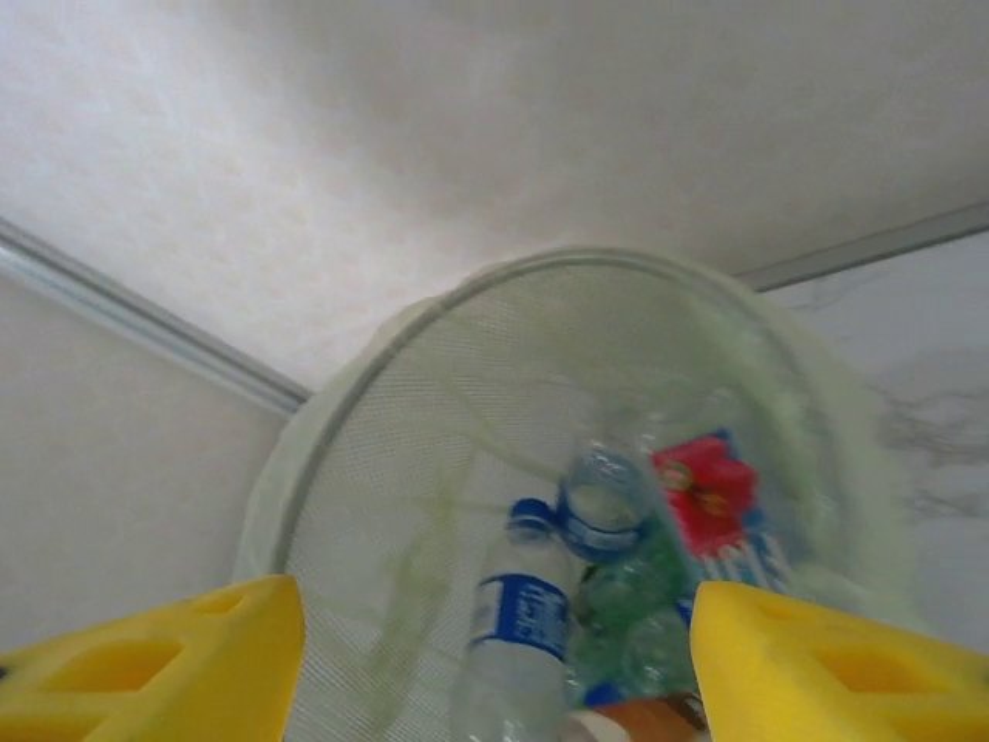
Prompt: How should I move, left or right, to get my gripper in line with the blue-labelled bottle @ (518, 634)?
Response: right

Prompt: How far in front of the tool tip does the blue-labelled bottle @ (518, 634) sit along the approach axis, ignoring sideways offset?
Response: 168 mm

Prompt: Figure out if the end effector must move up or down in its own image frame to point at the blue-labelled bottle @ (518, 634).
Response: down

